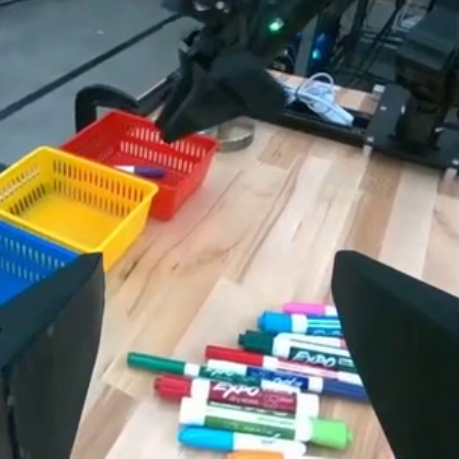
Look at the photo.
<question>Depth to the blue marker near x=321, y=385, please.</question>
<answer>14.9 inches.</answer>
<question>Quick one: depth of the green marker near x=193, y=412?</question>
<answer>13.7 inches.</answer>
